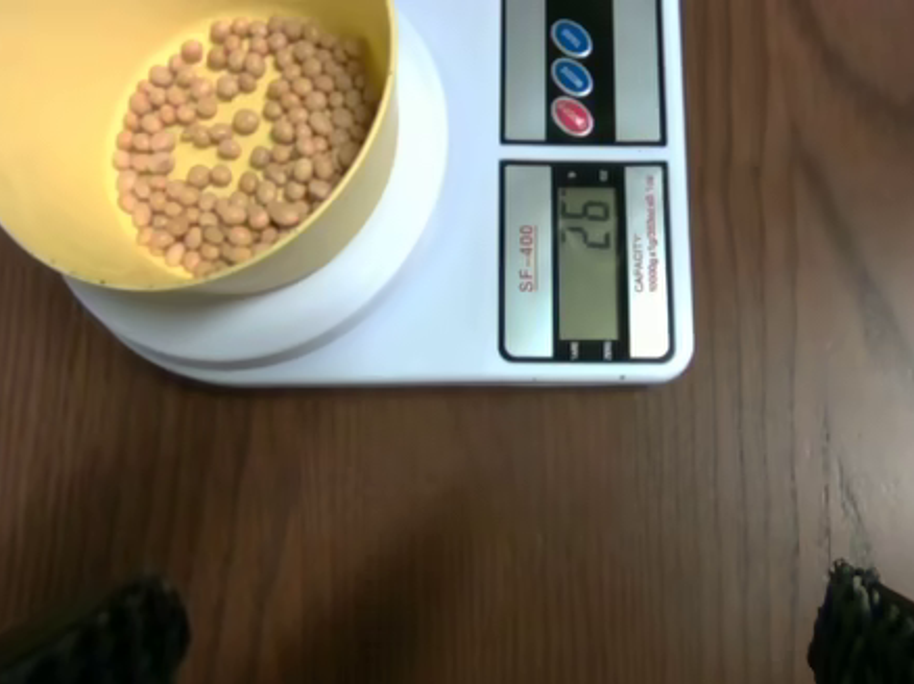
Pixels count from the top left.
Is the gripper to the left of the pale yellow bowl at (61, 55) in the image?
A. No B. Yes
A
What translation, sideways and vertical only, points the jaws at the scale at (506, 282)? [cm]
right by 0.1 centimetres and up by 0.3 centimetres
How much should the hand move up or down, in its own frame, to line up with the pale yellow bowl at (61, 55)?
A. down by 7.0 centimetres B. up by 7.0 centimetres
B
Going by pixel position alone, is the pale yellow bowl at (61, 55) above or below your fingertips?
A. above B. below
A
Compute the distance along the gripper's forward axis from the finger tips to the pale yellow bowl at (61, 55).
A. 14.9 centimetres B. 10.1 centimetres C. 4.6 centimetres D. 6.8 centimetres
A
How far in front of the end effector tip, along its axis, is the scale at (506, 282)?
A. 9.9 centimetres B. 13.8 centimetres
B
